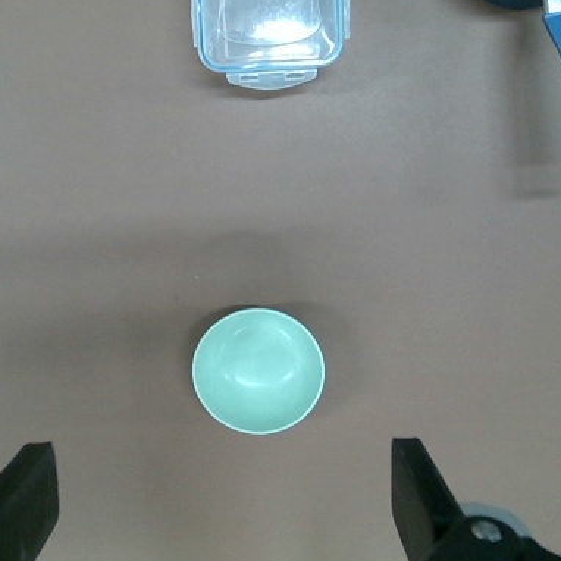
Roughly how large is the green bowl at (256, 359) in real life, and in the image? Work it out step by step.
Actual size ≈ 13.6 cm
Edges: (193, 371), (323, 371)
Apparent size = 323 − 193 = 130 px
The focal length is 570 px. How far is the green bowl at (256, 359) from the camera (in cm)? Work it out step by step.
Distance = focal length × actual size ÷ apparent size = 570 × 13.6 ÷ 130 = 59.6 cm
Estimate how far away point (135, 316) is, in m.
0.62
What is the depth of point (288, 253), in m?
0.61
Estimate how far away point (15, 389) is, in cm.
64.2
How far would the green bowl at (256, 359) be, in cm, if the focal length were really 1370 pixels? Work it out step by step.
Distance = focal length × actual size ÷ apparent size = 1370 × 13.6 ÷ 130 = 143.3 cm
